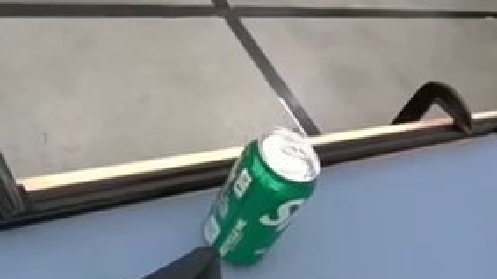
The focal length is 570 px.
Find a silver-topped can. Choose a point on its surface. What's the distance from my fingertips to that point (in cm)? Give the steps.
Where the fingertips would meet: at (389, 272), depth ≈ 11.0 cm
Silver-topped can: at (266, 193), depth ≈ 44.8 cm
Forward = object depth − fingertip depth = 44.8 − 11.0 = 33.8 cm
Right of the fingertips ≈ -6.5 cm
Down from the fingertips ≈ -0.3 cm
Distance = √(forward² + right² + down²) = √(33.8² + (-6.5)² + (-0.3)²) = 34.4 cm
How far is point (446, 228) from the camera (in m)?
0.685
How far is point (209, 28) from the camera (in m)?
2.049
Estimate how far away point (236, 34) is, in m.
2.106
